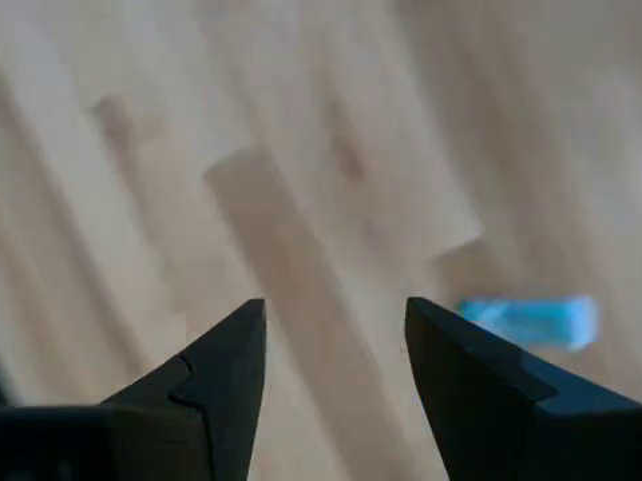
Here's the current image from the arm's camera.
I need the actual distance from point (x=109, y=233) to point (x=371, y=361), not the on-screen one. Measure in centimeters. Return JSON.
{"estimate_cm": 17.6}
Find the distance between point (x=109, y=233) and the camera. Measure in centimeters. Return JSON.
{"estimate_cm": 25.6}
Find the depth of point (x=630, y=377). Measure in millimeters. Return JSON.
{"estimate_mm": 252}
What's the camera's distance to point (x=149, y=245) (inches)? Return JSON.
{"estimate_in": 10.1}
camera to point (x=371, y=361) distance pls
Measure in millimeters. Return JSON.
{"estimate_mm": 258}
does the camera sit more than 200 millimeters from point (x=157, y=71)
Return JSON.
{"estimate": true}
